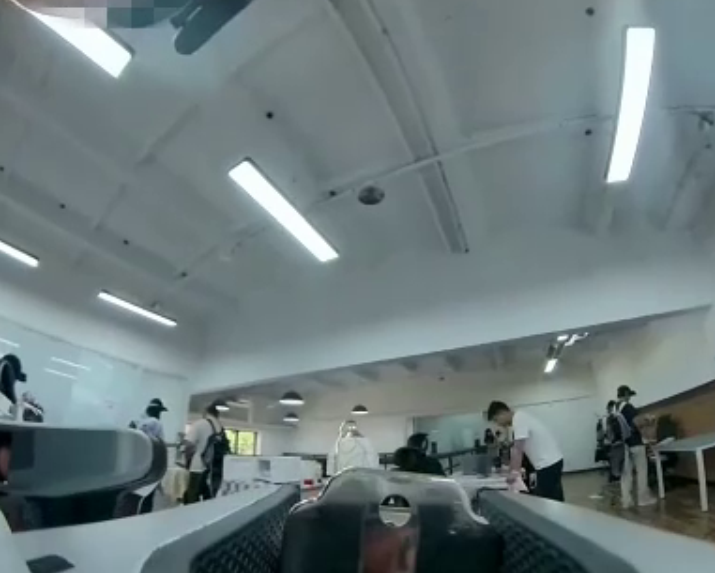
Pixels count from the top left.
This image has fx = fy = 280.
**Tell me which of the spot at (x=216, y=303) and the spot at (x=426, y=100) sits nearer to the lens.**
spot at (x=426, y=100)

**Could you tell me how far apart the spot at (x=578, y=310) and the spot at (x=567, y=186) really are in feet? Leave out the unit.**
4.3

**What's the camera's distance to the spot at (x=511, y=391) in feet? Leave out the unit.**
17.3

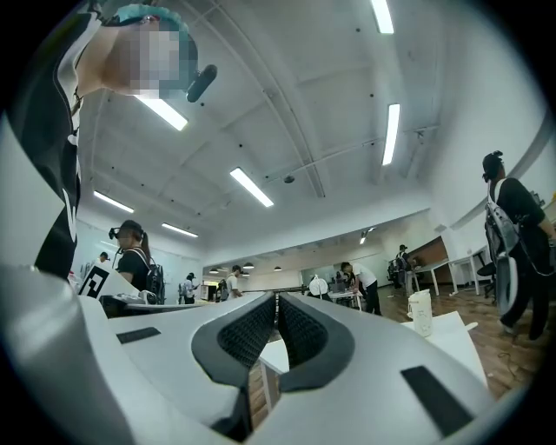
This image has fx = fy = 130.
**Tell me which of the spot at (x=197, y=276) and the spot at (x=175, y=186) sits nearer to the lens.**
spot at (x=175, y=186)

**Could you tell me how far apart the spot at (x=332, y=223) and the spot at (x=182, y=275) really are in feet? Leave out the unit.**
17.6

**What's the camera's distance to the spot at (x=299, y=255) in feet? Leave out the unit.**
17.5

